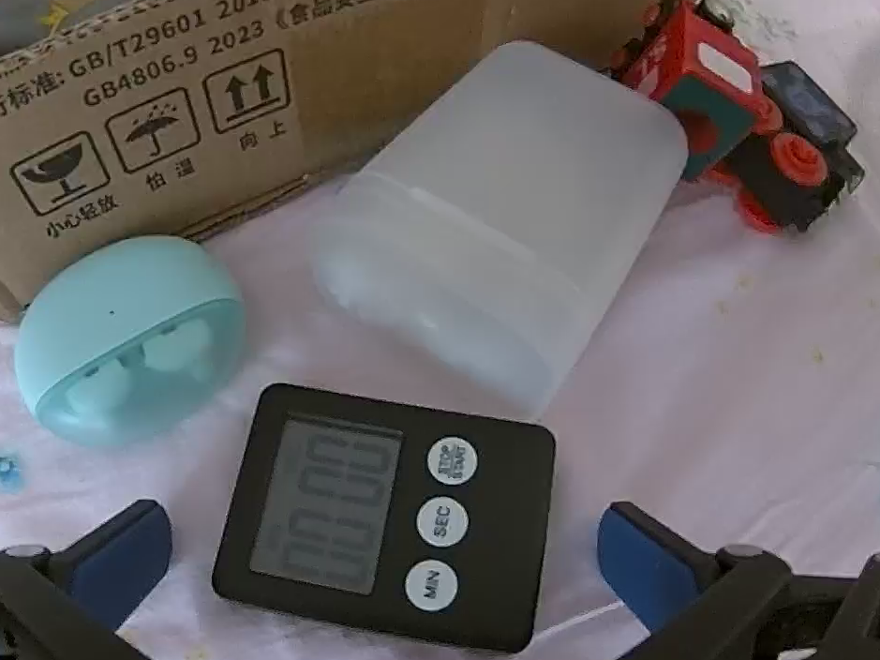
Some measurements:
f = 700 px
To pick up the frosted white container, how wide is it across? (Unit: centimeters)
6.0 centimeters

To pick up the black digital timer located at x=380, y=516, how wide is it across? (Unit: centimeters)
6.7 centimeters

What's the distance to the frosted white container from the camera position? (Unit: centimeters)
14.2 centimeters

